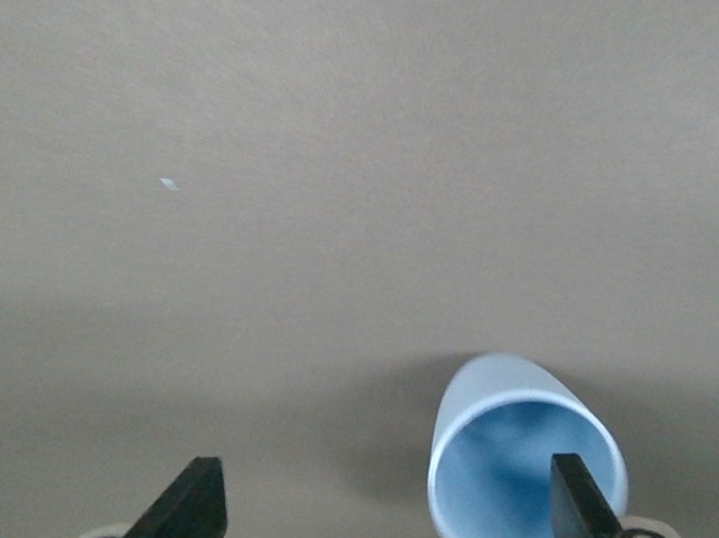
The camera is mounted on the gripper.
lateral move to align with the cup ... Right by 5.6 cm
